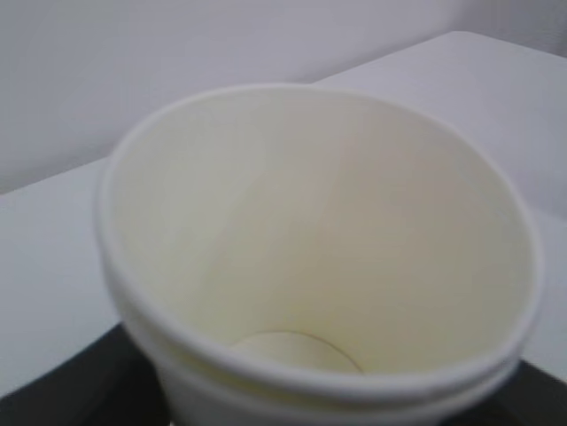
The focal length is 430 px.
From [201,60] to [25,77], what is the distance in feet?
0.487

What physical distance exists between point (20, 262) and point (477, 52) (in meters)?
0.653

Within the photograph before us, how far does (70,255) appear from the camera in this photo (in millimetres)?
273

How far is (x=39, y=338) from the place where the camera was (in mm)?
226

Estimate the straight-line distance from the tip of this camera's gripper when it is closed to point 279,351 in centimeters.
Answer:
2.7

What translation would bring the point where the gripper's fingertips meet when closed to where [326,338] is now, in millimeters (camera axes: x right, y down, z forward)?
(12, 15, 25)

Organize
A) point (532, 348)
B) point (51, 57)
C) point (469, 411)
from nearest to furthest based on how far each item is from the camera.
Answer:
point (469, 411), point (532, 348), point (51, 57)

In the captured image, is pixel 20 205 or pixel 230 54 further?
pixel 230 54

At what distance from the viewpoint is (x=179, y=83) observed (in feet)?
1.303

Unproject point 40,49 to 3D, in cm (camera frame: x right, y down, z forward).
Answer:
(-16.4, -10.1, 29.7)

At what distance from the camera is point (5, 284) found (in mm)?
252

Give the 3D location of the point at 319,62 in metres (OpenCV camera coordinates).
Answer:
(0.043, -0.163, 0.526)

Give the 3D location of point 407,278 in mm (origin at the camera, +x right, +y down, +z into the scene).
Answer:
(31, 20, 109)

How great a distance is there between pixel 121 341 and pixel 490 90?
0.572 metres

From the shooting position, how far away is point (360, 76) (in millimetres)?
555

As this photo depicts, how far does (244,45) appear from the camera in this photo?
426 millimetres

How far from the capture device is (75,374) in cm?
7.6

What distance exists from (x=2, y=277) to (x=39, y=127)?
4.85 inches

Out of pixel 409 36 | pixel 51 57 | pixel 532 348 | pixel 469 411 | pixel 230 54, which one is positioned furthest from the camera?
pixel 409 36

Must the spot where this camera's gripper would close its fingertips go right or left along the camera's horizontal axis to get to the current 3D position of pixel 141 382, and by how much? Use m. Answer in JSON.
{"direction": "left", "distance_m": 0.028}

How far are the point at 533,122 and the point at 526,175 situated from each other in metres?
0.127

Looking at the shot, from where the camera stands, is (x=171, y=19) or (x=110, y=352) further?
(x=171, y=19)

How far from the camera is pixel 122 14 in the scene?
0.324 metres

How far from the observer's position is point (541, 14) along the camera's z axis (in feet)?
3.295

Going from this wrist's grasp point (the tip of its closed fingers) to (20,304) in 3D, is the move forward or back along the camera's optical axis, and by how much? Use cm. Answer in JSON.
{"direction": "forward", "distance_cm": 12.1}

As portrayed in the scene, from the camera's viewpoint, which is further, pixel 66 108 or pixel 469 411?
pixel 66 108

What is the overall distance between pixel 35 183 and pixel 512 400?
36.9 cm
